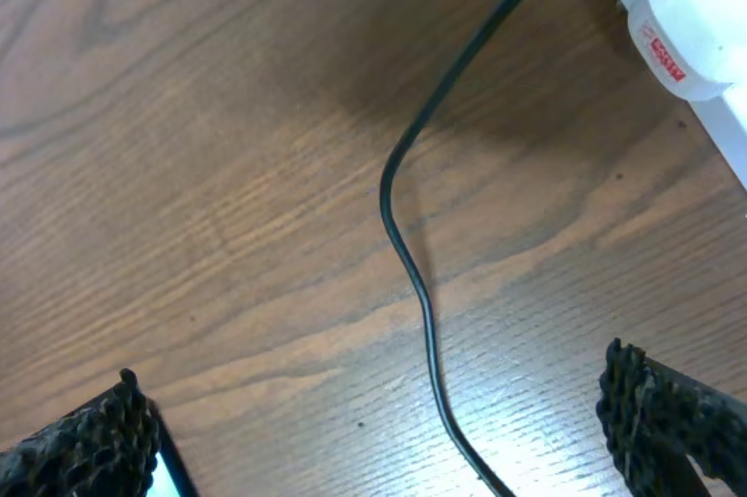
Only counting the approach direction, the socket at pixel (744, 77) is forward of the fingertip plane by 0.09 metres.
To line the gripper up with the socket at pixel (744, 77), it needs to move 0.12 metres to the right.
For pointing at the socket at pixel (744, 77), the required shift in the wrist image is up.
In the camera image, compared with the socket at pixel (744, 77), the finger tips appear lower.
